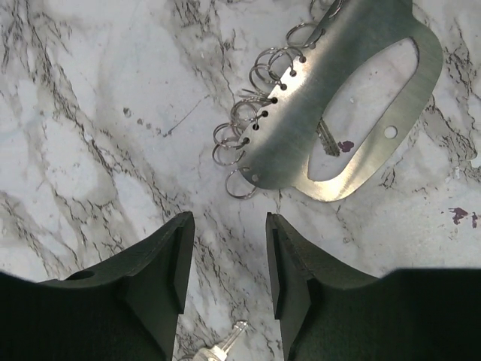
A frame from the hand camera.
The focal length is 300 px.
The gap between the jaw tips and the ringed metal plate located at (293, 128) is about 80 mm.
